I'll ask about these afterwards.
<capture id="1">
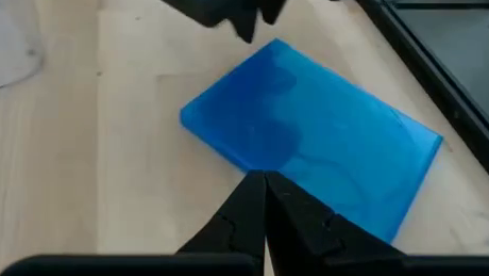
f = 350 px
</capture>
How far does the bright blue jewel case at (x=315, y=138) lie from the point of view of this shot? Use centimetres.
Close to 27.7 cm.
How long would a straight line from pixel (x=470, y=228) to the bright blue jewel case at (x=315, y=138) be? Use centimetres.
Roughly 12.5 cm.
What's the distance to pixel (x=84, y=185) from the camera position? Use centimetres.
22.8 cm.
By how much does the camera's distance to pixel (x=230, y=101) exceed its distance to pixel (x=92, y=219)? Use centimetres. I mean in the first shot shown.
It's 7.1 cm farther away.
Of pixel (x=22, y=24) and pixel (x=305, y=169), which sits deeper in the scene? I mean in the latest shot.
Probably pixel (x=22, y=24).
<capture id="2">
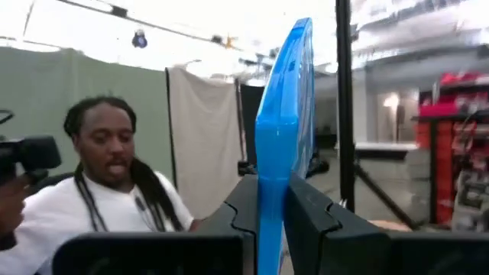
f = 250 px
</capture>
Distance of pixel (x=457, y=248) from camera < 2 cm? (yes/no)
no
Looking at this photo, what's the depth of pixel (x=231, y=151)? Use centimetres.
Somewhere near 238.4 cm.
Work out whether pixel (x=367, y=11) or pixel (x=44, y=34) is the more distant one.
Pixel (x=367, y=11) is further away.
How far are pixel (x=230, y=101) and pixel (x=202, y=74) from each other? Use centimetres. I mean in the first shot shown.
About 4.3 cm.
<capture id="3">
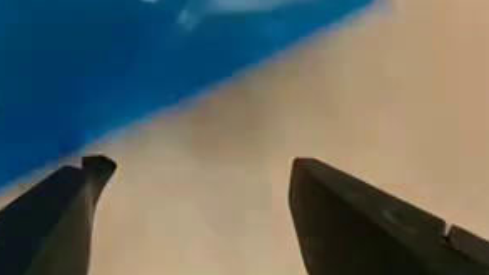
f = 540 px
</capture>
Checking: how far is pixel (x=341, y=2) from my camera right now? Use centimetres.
Roughly 11.3 cm.
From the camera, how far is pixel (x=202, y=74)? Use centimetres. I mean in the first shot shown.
That's 30.9 cm.
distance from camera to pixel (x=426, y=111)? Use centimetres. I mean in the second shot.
It's roughly 212.0 cm from the lens.
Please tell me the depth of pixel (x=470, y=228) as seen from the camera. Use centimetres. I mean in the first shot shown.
I'd estimate 25.4 cm.
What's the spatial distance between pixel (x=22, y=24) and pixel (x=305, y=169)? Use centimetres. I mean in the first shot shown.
They're about 29.5 cm apart.
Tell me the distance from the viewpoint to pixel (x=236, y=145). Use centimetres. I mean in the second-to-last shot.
It's roughly 239.7 cm from the lens.
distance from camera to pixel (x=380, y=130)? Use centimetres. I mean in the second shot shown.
395.4 cm or so.
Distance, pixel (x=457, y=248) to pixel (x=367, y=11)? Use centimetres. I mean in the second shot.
roughly 433.1 cm
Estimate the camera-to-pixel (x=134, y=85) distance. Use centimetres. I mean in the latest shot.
About 10.6 cm from the camera.
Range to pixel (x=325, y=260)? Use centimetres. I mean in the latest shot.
The camera is 9.7 cm from pixel (x=325, y=260).
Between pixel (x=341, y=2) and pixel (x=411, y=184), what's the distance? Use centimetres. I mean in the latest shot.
Best guess: 4.7 cm.
